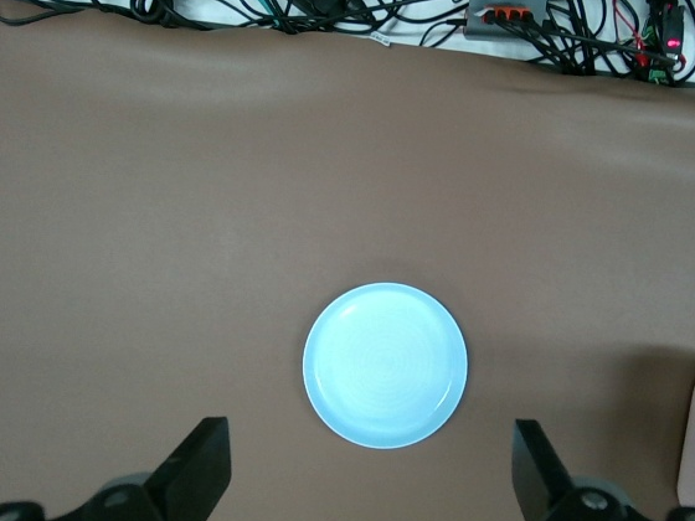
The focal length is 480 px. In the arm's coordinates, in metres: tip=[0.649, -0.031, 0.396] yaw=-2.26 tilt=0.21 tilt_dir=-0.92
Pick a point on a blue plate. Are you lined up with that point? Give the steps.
Blue plate: pixel (385, 352)
Going straight down, the gripper lands at: (377, 359)
Gap right in the picture ~ 0.009 m
Gap up in the picture ~ 0.006 m
Picture right, in the arm's axes = (cos(yaw), sin(yaw)) = (cos(-2.26), sin(-2.26)) = (-0.636, -0.772)
Picture up, in the arm's axes = (-sin(yaw), cos(yaw)) = (0.772, -0.636)
Move = gap right * picture right + gap up * picture up = 0.009 * (-0.636, -0.772) + 0.006 * (0.772, -0.636) = (-0.001, -0.011) m
New position = tip + move = (0.649, -0.031) + (-0.001, -0.011) = (0.648, -0.042) m
Distance to move = sqrt((-0.001)**2 + (-0.011)**2) = 0.011 m
Lined up (within 0.02 m)? 0.011 < 0.02, so yes
